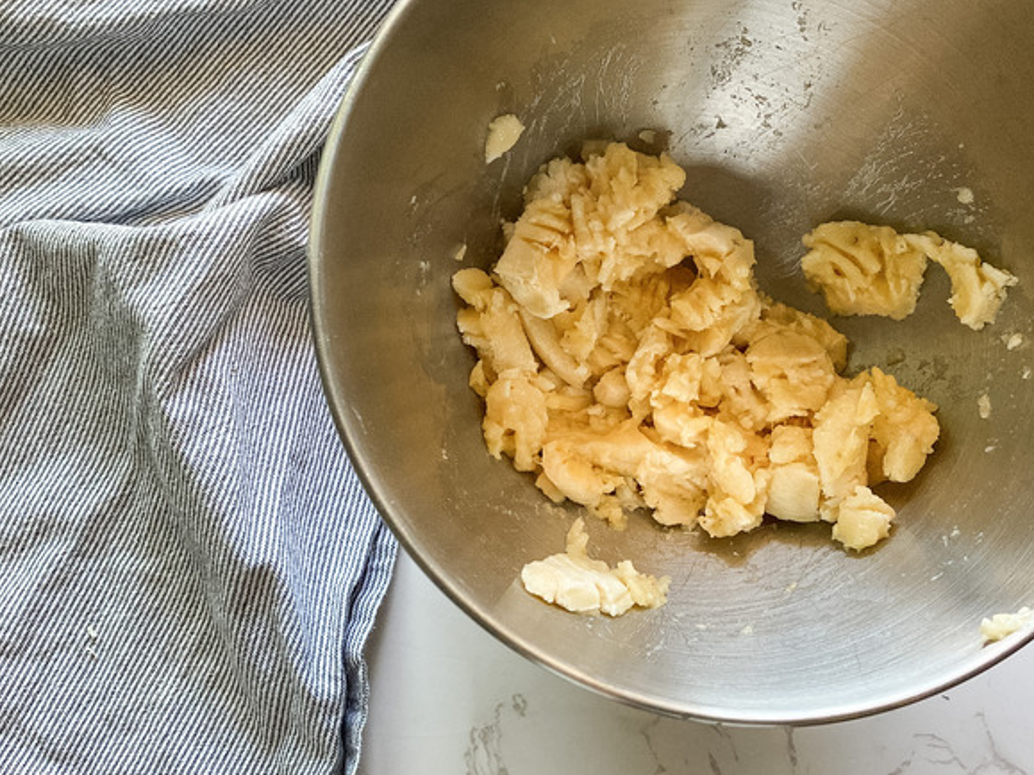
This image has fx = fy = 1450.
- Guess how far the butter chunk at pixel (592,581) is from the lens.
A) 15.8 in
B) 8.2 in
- A)
